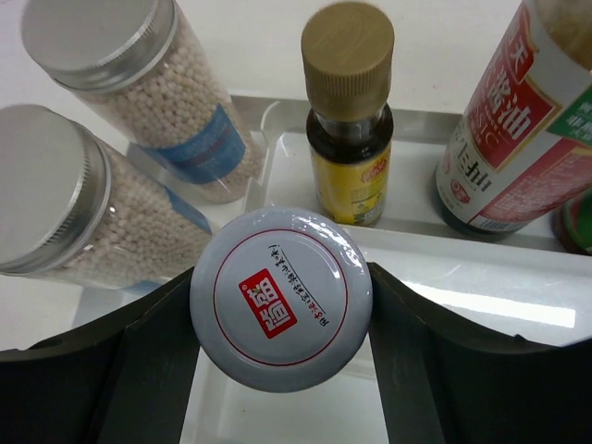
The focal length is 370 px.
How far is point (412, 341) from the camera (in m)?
0.08
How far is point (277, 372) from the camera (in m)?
0.11
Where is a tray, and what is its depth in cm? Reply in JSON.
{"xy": [516, 286], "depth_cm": 22.1}
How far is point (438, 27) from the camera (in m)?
0.28
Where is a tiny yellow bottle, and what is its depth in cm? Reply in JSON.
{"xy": [348, 39], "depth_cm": 10.9}
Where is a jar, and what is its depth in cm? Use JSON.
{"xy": [130, 59], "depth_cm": 13.1}
